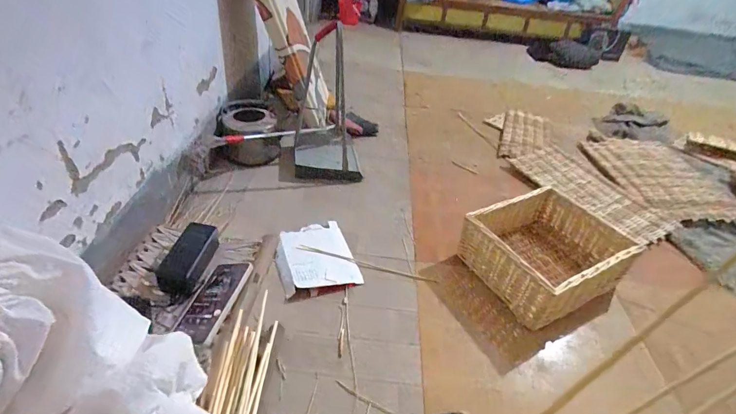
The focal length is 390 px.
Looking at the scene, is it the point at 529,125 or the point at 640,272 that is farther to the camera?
the point at 529,125

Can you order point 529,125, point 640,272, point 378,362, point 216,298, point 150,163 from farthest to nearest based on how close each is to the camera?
1. point 529,125
2. point 640,272
3. point 150,163
4. point 378,362
5. point 216,298

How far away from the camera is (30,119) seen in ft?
2.187

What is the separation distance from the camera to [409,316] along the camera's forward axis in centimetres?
105.8

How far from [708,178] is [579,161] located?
2.132ft

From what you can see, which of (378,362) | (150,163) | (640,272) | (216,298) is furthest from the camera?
(640,272)

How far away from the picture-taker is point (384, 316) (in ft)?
3.459

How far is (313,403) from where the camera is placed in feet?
2.791

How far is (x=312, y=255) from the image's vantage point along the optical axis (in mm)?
1149

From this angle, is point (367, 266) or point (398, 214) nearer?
point (367, 266)

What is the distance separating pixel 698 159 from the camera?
7.035 ft

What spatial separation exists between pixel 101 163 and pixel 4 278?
72.0 centimetres

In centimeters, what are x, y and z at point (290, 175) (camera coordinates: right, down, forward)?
(-31.0, -12.6, 155.5)

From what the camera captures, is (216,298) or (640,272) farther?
(640,272)

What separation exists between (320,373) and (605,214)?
134.3 centimetres

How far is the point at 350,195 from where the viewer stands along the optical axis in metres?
1.519

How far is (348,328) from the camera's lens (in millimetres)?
1005

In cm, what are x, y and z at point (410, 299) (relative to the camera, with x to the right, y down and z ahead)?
(12.1, 26.3, 109.8)

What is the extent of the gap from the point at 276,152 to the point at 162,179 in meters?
0.507

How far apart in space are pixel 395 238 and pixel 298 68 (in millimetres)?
865

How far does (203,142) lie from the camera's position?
1286 mm

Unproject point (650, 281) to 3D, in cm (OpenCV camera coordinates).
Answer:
(103.7, 27.5, 142.0)

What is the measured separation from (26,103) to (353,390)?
32.60 inches
